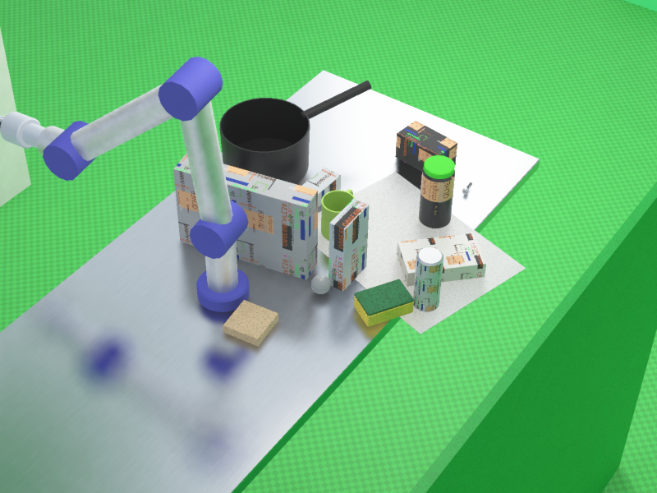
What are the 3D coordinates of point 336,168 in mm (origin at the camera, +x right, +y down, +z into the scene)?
(18, -178, 2839)

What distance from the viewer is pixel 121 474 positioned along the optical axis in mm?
2205

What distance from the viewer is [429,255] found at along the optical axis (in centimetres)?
243.0

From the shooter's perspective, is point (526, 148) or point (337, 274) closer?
point (337, 274)

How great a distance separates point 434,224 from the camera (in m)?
2.674

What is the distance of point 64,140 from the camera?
2.358 meters

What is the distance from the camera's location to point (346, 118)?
9.761 feet

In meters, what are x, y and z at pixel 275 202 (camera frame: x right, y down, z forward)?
(-0.104, -0.086, 2.461)

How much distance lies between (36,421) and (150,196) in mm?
1893

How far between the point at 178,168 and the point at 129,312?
306 millimetres

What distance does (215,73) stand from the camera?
2.209 meters

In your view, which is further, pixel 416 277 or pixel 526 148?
pixel 526 148

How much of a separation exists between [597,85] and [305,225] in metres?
2.444

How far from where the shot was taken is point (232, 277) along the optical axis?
247.5 cm

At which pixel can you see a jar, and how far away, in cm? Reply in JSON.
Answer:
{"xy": [437, 191], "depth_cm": 261.2}

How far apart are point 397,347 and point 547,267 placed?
1.942 feet

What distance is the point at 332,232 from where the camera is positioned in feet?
8.056

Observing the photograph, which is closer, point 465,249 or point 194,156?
point 194,156
